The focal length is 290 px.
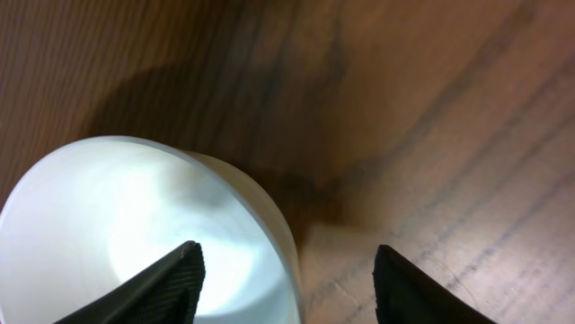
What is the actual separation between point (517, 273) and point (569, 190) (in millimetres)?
35

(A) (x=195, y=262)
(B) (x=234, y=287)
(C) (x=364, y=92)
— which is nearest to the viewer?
(A) (x=195, y=262)

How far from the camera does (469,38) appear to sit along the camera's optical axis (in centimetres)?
10.4

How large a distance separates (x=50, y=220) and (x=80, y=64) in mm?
76

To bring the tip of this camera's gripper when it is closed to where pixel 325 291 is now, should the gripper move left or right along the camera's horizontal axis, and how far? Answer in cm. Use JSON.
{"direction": "right", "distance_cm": 1.8}

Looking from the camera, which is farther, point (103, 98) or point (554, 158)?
point (103, 98)

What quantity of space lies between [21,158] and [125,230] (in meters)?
0.080

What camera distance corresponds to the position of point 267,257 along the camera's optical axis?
131 millimetres

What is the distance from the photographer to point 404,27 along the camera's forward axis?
0.354ft

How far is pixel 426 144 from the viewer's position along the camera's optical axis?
11.2 centimetres

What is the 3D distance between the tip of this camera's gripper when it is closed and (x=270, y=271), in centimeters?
3.9

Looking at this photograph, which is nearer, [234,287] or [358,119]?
[358,119]

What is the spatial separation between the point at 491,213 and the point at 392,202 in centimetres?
3.6

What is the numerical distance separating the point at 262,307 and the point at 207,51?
11.6 cm

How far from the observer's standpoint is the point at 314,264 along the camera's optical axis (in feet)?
0.422

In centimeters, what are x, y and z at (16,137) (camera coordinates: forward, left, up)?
(15.9, 14.8, 1.3)

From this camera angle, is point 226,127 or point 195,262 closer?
point 195,262

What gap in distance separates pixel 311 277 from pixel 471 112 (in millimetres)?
93

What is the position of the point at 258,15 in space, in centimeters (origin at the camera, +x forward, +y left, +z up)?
(12.0, 1.1, 6.0)

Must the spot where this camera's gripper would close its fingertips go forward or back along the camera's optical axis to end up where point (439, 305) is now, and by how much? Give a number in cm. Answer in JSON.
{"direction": "back", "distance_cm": 3.4}

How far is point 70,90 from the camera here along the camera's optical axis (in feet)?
0.479

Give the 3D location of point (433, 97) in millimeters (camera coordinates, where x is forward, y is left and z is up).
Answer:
(109, -56, 24)

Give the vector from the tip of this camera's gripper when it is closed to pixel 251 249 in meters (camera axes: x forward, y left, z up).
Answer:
(0.038, 0.015, -0.006)

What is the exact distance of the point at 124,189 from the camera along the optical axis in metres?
0.133

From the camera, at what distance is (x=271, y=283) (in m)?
0.130

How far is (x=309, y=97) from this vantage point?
12.0 centimetres

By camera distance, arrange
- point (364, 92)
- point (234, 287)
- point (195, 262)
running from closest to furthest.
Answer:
point (195, 262), point (364, 92), point (234, 287)
